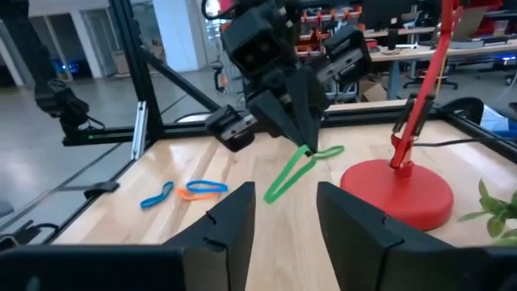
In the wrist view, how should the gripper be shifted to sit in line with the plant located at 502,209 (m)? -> right 0.201m, down 0.076m
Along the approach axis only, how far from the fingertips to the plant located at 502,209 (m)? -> 0.098m
